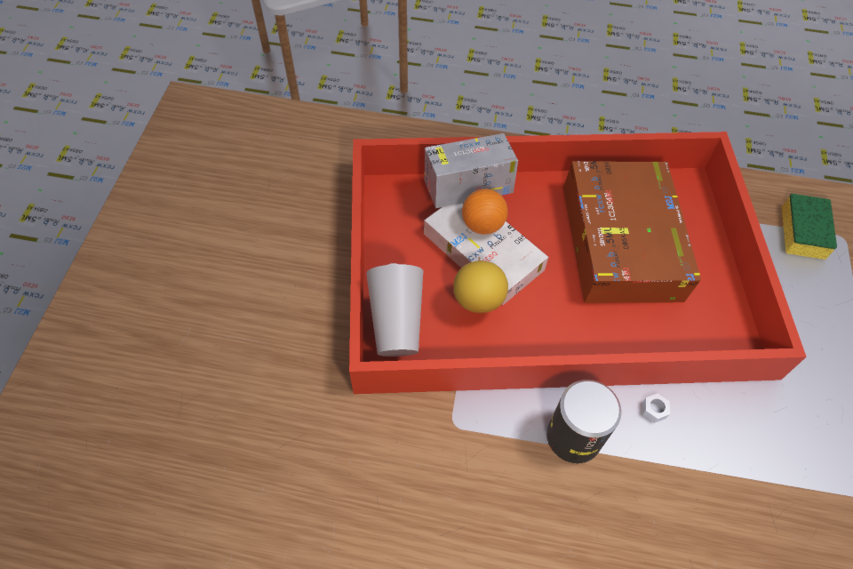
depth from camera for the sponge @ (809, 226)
108.9 centimetres
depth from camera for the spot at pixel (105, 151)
229.6 centimetres
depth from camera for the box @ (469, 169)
103.7 centimetres
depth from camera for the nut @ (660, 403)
96.1 centimetres
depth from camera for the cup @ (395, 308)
91.7 centimetres
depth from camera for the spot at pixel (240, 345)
100.7 centimetres
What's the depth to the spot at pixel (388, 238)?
110.4 centimetres
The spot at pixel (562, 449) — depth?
89.8 centimetres
